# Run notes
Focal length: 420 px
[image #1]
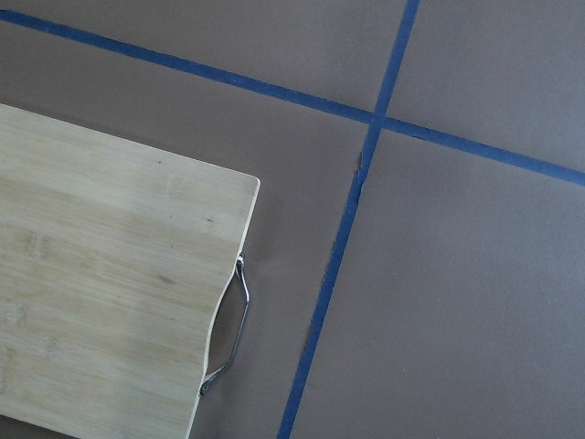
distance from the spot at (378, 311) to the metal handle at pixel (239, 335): 118 mm
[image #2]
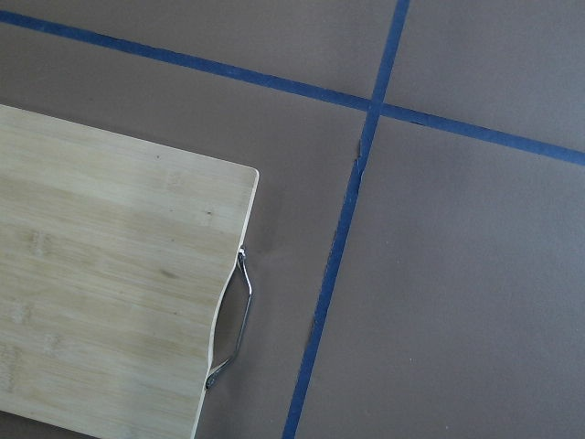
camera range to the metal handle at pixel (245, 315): 354 mm
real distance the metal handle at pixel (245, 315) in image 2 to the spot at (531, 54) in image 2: 323 mm
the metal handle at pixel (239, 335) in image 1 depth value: 355 mm
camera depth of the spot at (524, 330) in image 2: 348 mm
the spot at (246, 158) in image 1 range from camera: 357 mm
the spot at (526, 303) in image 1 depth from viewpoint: 354 mm
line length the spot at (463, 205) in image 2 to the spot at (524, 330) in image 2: 115 mm
